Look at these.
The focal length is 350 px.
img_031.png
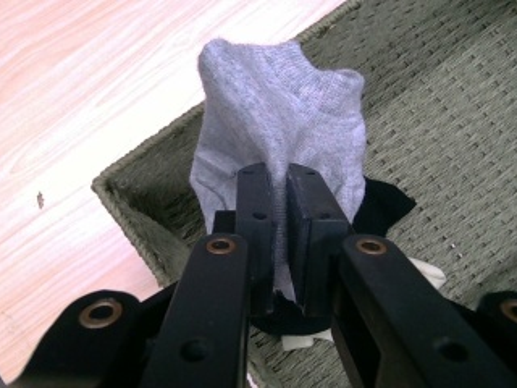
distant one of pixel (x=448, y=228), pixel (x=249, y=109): pixel (x=448, y=228)
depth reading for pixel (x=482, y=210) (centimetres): 30.3
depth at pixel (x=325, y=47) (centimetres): 23.4
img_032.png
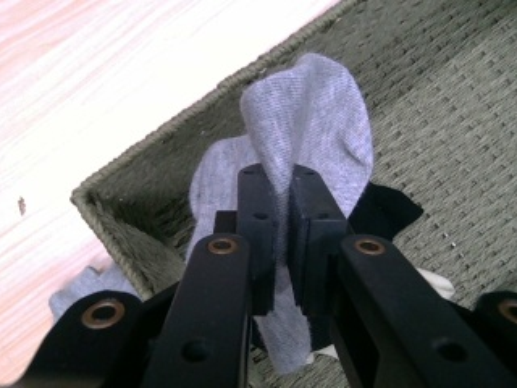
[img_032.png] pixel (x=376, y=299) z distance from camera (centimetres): 6.1
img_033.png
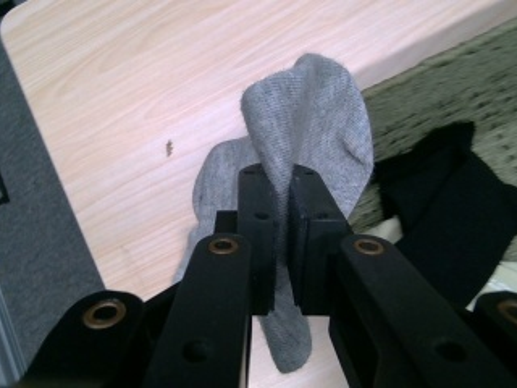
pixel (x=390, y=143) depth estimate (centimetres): 31.3
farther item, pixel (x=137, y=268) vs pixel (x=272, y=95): pixel (x=137, y=268)
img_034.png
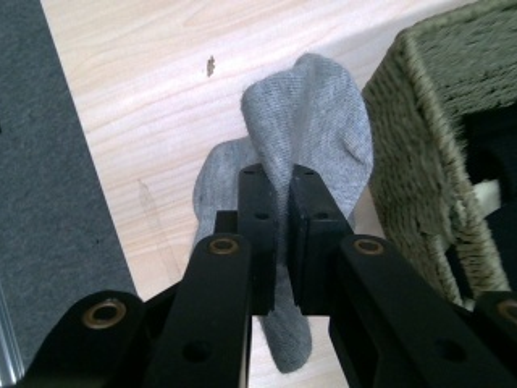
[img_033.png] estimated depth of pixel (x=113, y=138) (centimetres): 34.1
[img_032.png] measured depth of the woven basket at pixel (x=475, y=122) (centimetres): 29.6
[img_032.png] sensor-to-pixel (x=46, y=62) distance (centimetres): 31.1
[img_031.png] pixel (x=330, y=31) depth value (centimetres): 21.6
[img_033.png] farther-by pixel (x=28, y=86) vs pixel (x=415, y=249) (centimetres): 9.0
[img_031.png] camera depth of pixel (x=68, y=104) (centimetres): 32.8
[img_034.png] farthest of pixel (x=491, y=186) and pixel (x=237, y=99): pixel (x=237, y=99)
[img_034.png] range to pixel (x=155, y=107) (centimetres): 27.0
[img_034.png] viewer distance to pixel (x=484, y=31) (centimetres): 16.8
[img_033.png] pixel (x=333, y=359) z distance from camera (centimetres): 30.2
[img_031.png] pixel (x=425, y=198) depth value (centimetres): 30.5
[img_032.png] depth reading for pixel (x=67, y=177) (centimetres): 29.7
